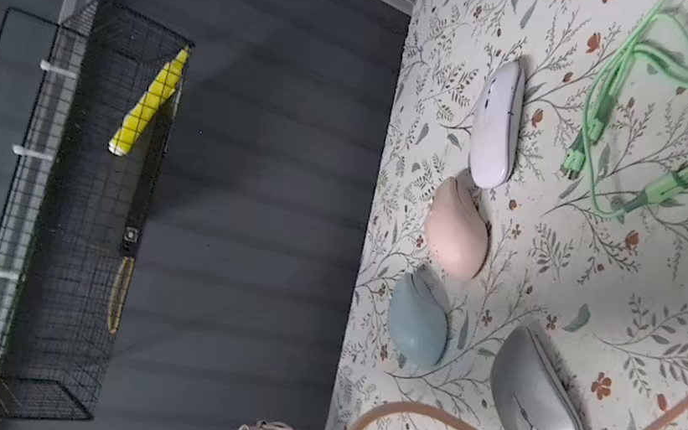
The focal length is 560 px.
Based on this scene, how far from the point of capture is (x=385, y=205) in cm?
74.6

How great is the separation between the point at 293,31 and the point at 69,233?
0.361 m

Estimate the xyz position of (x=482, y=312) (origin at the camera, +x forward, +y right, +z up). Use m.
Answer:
(0.487, 0.125, -0.082)

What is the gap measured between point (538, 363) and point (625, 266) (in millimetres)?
89

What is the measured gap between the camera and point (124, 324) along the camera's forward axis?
73.9cm

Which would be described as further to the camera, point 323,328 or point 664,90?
point 323,328

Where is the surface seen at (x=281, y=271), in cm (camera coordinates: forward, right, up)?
(80.4, -7.6, -7.4)

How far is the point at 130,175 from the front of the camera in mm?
609

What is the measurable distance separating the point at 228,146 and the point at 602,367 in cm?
56.9

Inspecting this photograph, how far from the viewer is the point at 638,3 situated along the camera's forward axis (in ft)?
1.311

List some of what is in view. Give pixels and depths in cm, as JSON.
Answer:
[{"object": "blue mouse", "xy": [419, 317], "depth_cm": 53.7}, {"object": "silver mouse", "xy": [538, 405], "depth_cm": 36.5}]

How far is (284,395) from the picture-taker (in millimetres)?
799

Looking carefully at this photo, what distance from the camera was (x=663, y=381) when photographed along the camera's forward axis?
0.969 ft

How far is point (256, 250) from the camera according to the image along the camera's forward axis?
793 mm

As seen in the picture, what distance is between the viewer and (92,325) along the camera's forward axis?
0.720 m

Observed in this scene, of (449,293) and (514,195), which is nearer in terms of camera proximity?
(514,195)

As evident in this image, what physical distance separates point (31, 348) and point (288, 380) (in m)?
0.287

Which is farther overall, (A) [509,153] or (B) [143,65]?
(B) [143,65]
